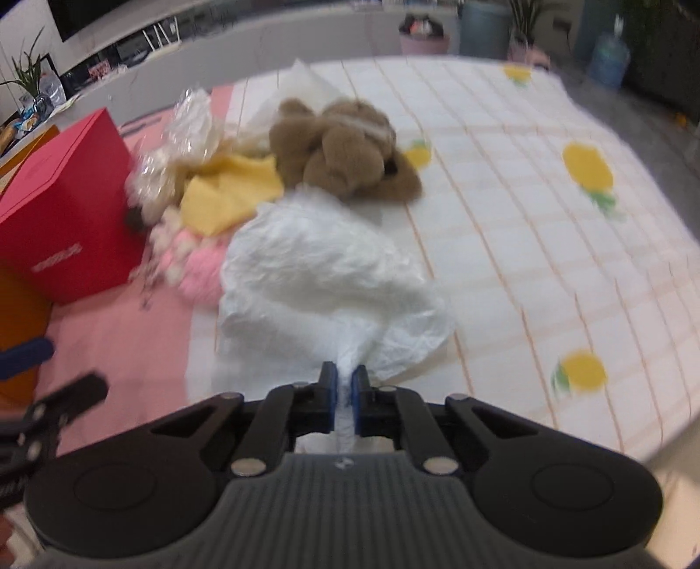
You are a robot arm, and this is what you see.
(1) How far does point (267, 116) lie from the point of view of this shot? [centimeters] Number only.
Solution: 25.5
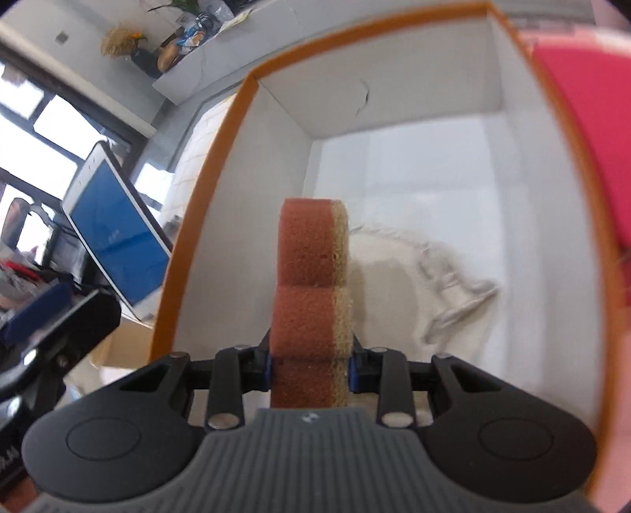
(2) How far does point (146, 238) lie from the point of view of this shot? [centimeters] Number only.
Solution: 28.9
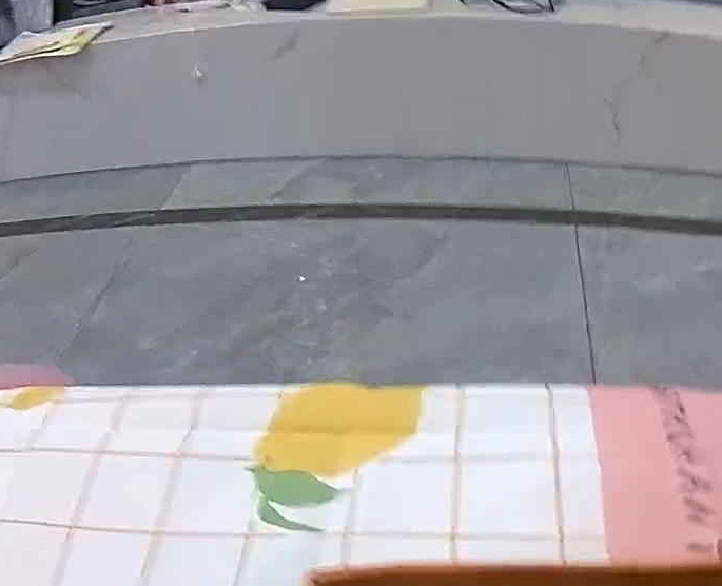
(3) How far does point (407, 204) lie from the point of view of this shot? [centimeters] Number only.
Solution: 142.1
